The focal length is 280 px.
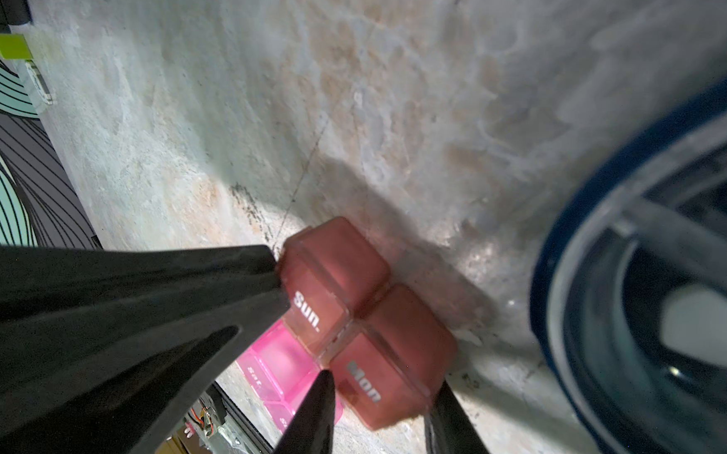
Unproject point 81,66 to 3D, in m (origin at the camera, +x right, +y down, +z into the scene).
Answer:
(-0.199, -0.106, 0.203)

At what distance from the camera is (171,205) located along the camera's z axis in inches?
7.77

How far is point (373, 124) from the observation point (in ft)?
0.249

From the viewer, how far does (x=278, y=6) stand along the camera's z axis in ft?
0.264

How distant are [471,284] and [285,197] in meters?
0.075

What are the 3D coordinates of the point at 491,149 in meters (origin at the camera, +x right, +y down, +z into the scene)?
(0.028, -0.016, 0.060)

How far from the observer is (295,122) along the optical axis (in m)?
0.094

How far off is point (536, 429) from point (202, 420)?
0.456 metres

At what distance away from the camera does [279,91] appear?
9.3 centimetres

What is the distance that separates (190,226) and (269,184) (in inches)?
4.23

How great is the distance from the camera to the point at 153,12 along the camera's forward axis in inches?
4.76

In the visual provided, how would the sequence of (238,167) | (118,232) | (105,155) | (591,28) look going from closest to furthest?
(591,28), (238,167), (105,155), (118,232)

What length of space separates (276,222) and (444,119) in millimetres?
85

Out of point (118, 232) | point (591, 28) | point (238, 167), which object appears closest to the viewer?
point (591, 28)

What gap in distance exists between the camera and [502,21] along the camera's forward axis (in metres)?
0.051

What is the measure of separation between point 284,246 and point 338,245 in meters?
0.017

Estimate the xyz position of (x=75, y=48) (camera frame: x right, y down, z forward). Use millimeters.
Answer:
(-196, -113, 196)

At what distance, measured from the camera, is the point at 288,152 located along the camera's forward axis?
3.97 inches

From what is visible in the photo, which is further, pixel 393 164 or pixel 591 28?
pixel 393 164

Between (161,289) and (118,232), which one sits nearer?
(161,289)

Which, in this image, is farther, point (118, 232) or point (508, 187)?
point (118, 232)

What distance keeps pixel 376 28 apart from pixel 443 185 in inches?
1.51

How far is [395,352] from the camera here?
7.8cm
